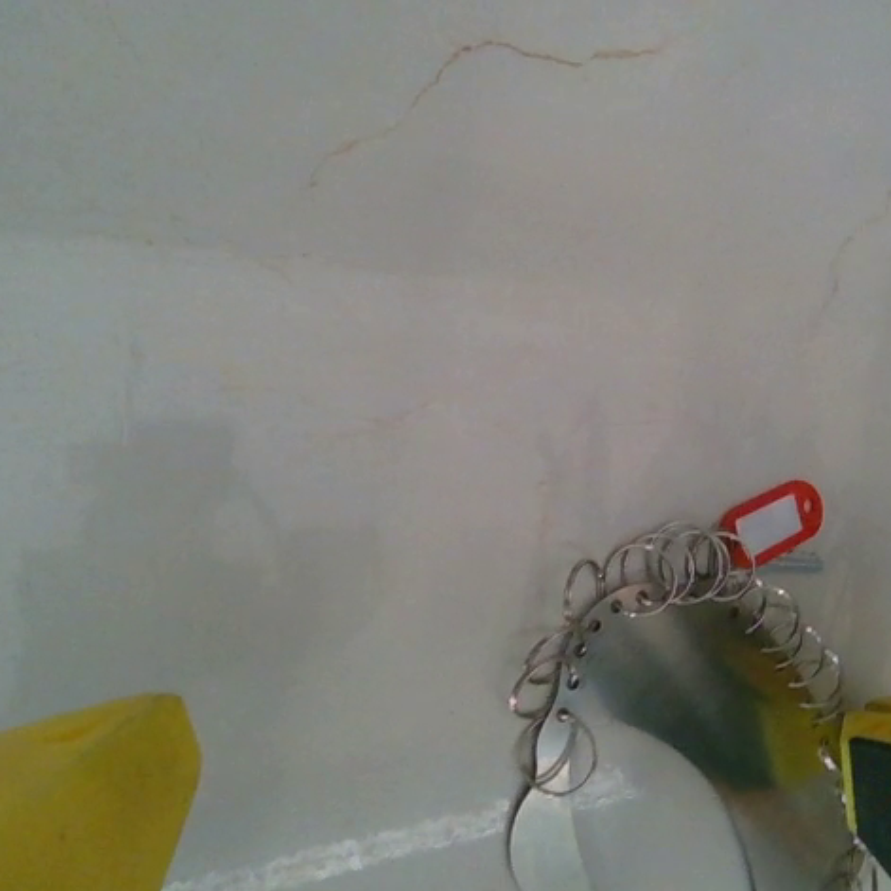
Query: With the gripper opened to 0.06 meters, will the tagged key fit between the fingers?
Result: yes
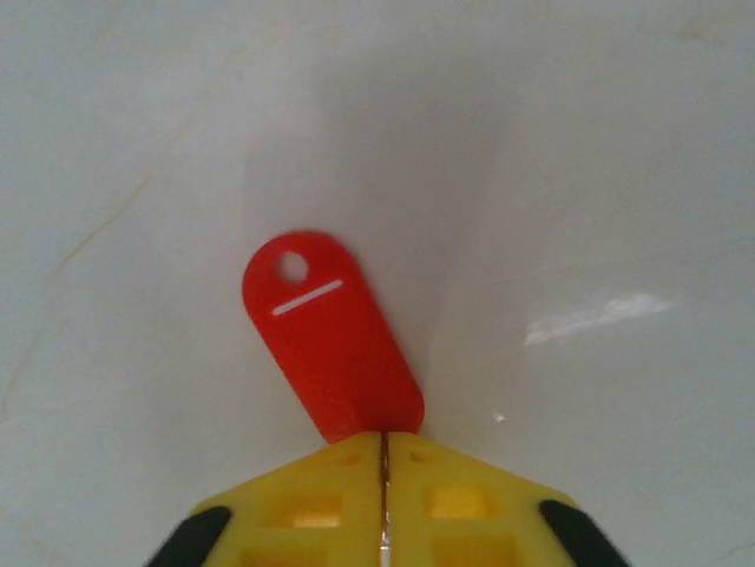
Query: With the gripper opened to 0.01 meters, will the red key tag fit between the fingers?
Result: no
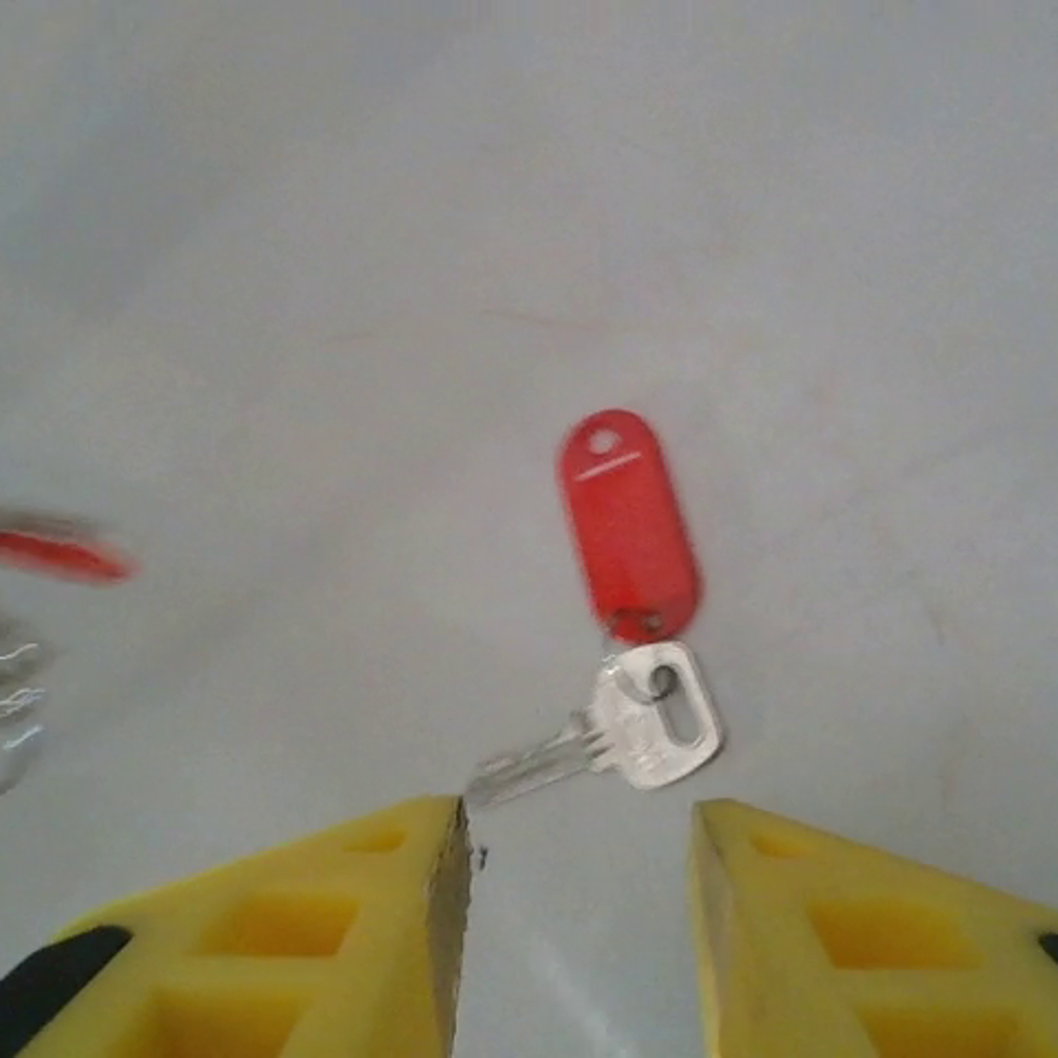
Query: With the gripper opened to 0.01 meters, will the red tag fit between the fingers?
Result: no
